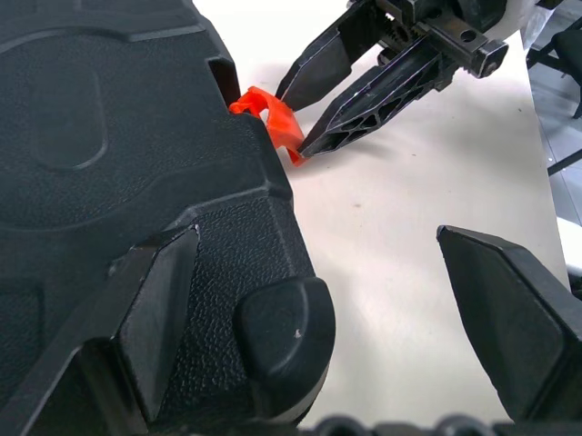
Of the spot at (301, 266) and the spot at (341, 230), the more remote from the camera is the spot at (341, 230).
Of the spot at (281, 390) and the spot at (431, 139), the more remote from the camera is the spot at (431, 139).
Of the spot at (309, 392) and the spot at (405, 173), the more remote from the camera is the spot at (405, 173).
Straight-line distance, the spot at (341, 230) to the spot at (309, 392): 9.1 cm.
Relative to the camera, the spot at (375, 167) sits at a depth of 18.9 cm.
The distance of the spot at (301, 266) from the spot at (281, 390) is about 3.2 cm.
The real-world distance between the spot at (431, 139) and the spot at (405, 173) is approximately 3.5 cm.
